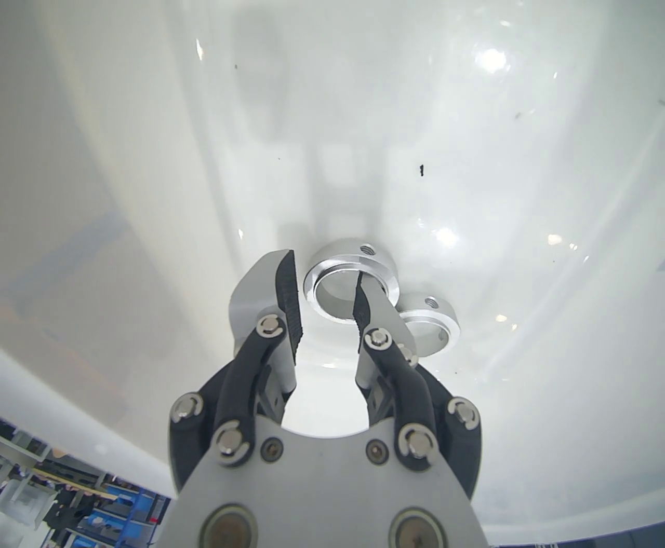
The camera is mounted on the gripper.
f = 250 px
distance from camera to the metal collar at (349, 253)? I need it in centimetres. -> 11.8 centimeters
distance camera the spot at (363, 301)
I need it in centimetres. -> 11.2 centimeters
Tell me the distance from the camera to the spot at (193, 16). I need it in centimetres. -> 7.4 centimeters
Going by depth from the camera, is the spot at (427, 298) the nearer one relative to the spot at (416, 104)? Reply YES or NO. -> NO
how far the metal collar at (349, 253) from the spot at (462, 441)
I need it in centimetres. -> 8.1 centimeters
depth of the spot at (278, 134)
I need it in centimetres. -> 9.6 centimeters
